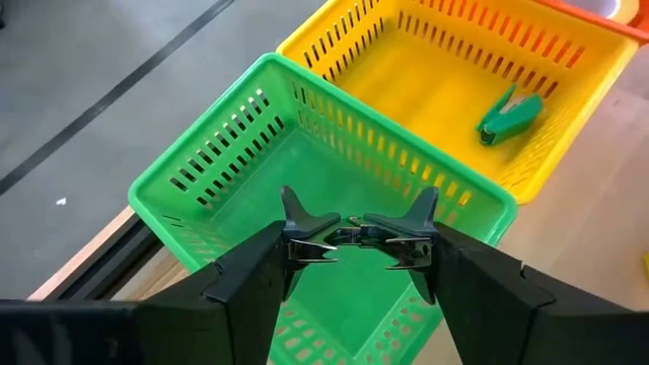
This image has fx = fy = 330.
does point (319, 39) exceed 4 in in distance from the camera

Yes

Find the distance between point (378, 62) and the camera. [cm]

24.3 cm

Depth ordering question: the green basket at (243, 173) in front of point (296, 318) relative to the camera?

No

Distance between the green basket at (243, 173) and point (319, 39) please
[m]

0.099 m

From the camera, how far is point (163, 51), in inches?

59.9 in

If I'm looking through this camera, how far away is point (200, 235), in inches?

7.3 in

